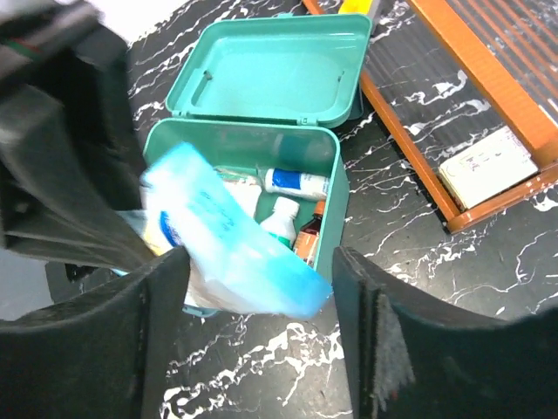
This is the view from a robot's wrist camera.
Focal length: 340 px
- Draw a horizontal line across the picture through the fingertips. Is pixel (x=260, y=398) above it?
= No
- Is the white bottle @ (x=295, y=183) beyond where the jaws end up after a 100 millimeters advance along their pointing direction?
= Yes
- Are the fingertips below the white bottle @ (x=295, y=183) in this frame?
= Yes
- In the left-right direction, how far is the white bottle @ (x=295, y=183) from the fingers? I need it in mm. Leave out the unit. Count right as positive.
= 30
